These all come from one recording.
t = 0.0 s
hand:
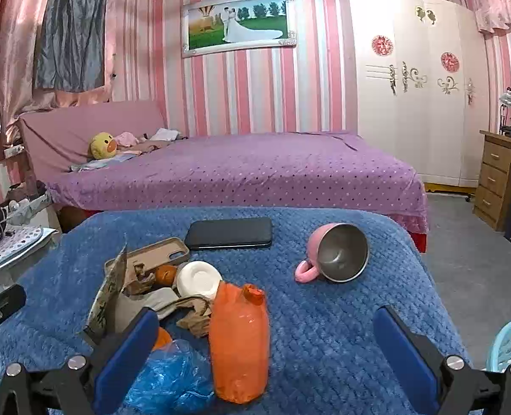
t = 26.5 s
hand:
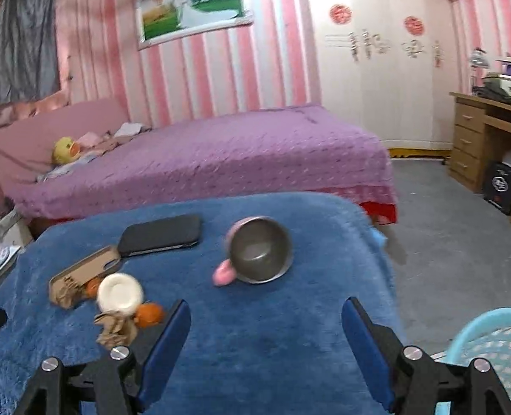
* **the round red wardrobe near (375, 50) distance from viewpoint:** 74 inches.
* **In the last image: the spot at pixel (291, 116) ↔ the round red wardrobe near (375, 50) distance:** 44 inches.
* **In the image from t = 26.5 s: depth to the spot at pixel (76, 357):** 9 inches.
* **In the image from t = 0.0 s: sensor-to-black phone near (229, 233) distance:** 18 inches.
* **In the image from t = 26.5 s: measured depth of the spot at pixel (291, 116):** 70 inches.
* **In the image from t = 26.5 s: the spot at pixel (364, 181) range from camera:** 39 inches.
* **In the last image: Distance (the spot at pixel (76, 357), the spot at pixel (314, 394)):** 11 inches.
